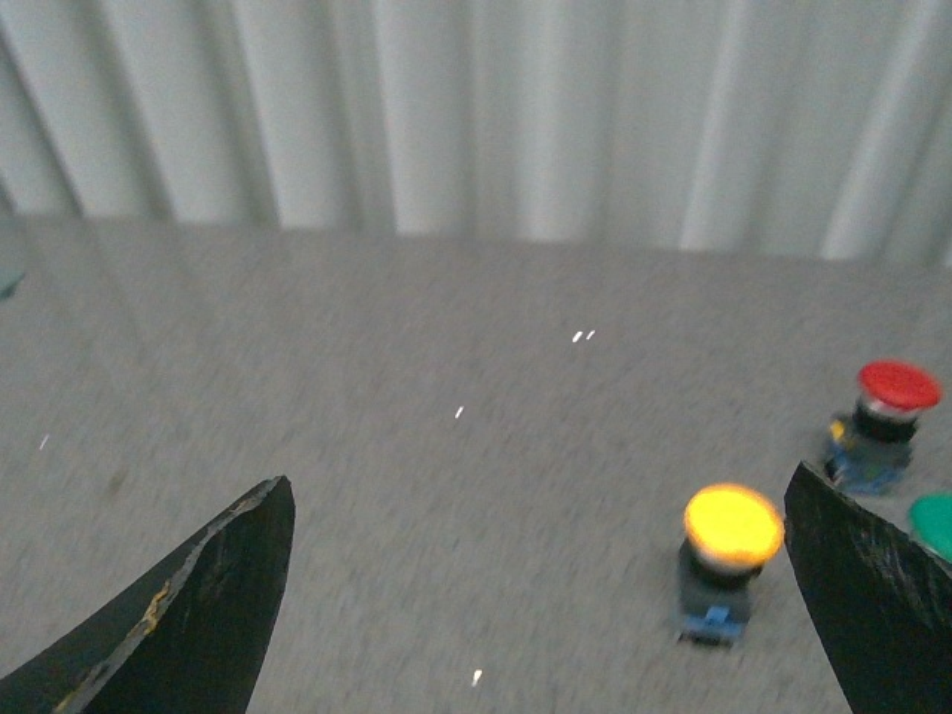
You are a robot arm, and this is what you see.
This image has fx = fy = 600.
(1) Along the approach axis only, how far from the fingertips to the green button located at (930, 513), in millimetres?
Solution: About 99 mm, forward only.
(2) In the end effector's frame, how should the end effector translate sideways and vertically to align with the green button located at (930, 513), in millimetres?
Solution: The in-plane displacement from the gripper axis to the green button located at (930, 513) amounts to 176 mm to the right and 106 mm down.
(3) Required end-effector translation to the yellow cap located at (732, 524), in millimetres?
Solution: Go 95 mm to the right, 110 mm down and 98 mm forward.
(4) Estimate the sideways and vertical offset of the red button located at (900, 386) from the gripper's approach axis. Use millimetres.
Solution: The in-plane displacement from the gripper axis to the red button located at (900, 386) amounts to 209 mm to the right and 93 mm down.
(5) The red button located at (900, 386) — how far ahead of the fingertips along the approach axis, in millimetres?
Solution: I'd say 178 mm.
